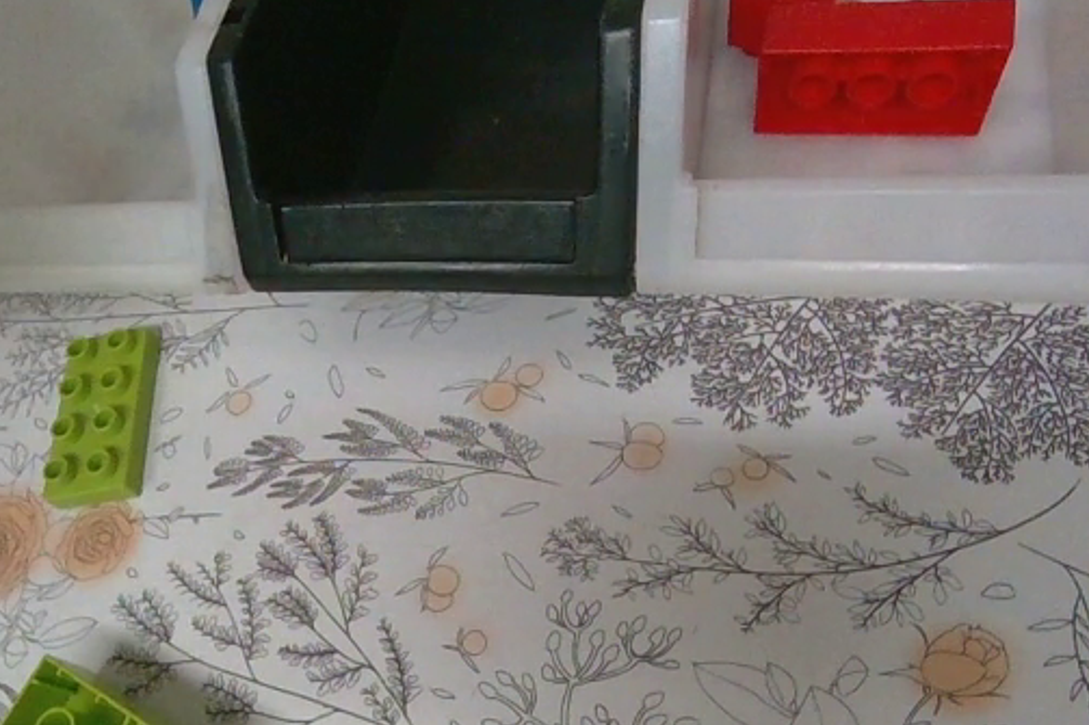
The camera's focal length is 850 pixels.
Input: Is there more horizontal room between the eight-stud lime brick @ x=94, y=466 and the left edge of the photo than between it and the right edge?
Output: no
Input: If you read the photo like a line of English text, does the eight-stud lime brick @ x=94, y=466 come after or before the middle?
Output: before
